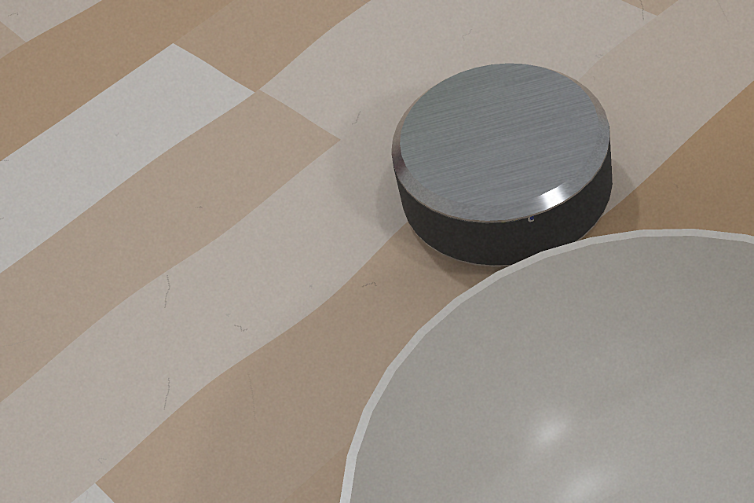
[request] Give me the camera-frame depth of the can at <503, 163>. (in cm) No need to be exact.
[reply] approximately 51 cm
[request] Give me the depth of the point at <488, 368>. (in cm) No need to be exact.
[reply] approximately 44 cm
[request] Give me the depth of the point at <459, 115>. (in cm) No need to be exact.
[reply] approximately 53 cm
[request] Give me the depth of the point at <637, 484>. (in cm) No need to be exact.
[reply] approximately 45 cm
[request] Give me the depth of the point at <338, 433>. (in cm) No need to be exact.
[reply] approximately 48 cm
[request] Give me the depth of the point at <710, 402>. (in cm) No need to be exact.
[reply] approximately 45 cm
